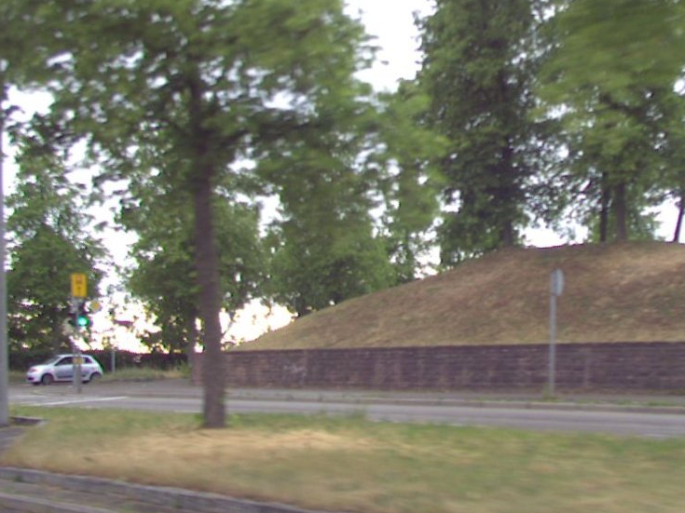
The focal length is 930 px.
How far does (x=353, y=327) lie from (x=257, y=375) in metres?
3.61

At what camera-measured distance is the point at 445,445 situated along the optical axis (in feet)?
34.7

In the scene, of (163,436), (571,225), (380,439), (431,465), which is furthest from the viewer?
(571,225)

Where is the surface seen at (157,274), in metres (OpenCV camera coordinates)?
(-8.29, 0.84, 43.48)

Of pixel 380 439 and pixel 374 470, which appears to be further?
pixel 380 439

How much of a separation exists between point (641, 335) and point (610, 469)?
16248mm

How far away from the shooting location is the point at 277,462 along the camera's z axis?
920 cm

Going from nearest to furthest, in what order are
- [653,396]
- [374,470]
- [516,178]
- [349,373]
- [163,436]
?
[374,470]
[163,436]
[653,396]
[349,373]
[516,178]

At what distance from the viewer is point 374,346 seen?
95.3 ft

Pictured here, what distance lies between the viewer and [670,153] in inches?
1135

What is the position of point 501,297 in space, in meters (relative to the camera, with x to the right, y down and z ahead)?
(5.08, 1.26, 29.04)

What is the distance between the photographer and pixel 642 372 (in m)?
21.5

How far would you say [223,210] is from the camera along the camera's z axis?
4314cm

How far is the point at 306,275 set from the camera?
47.7 metres

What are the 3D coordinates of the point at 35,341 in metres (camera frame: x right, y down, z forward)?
(-19.65, 5.45, 62.01)

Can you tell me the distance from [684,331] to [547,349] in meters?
3.50

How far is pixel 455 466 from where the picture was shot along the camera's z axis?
352 inches

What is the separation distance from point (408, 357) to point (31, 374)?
28097 millimetres

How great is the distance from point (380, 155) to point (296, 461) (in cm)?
331

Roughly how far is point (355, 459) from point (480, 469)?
1255 millimetres

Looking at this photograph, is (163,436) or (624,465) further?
(163,436)

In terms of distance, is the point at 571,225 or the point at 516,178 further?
the point at 571,225

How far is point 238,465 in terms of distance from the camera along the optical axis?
29.8 feet
